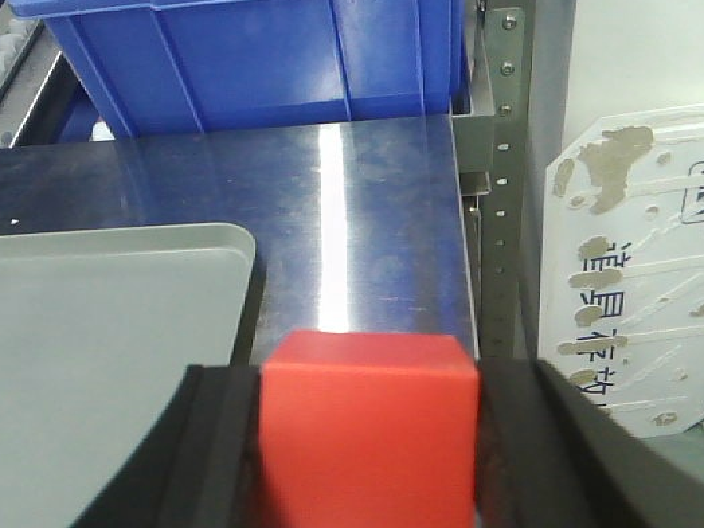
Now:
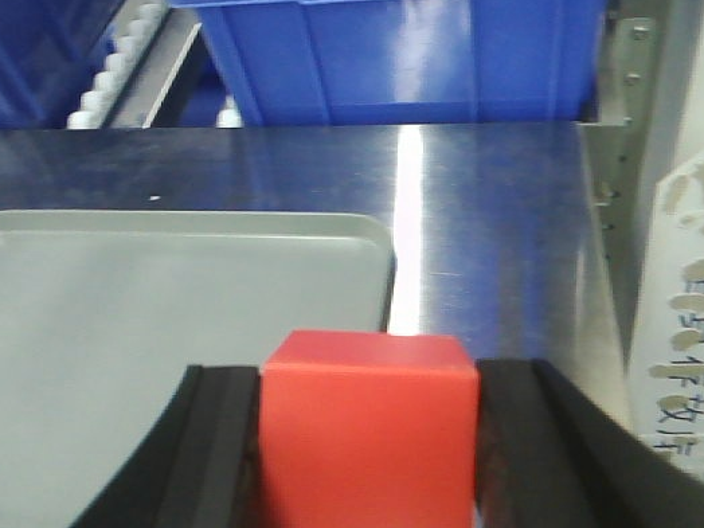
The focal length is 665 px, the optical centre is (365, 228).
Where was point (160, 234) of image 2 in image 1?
[20, 259]
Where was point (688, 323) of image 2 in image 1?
[589, 299]
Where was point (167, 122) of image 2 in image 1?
[36, 140]
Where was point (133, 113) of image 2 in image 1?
[0, 133]
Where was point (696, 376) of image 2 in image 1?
[602, 350]
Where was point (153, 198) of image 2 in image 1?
[14, 221]
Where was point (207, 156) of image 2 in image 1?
[75, 172]
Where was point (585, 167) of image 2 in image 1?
[453, 159]
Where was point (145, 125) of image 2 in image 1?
[11, 145]
